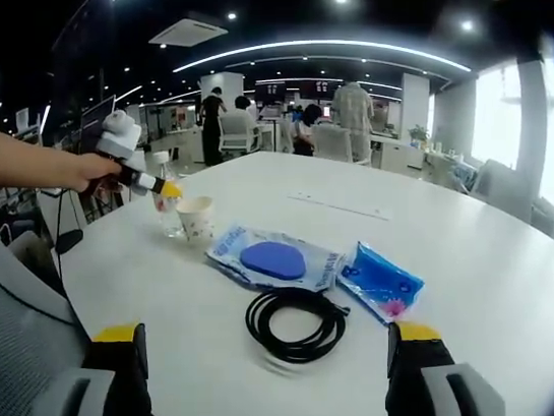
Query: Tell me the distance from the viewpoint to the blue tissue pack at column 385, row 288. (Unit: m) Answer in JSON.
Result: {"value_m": 0.272}
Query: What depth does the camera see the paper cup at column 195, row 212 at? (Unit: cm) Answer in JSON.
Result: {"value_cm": 35.2}
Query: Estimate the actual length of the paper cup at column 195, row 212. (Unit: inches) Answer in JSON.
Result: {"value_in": 3.6}
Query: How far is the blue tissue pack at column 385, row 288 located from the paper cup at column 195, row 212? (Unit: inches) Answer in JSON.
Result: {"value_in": 12.9}
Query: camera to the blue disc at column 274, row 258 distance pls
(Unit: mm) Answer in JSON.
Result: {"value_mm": 348}
